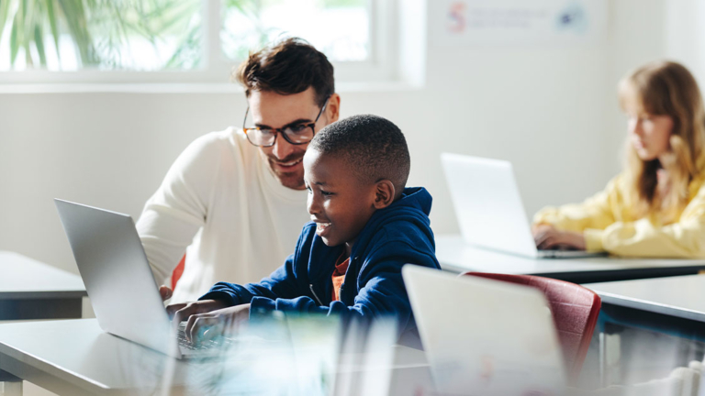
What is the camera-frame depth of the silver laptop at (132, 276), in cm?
201.3
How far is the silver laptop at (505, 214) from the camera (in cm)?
317.7
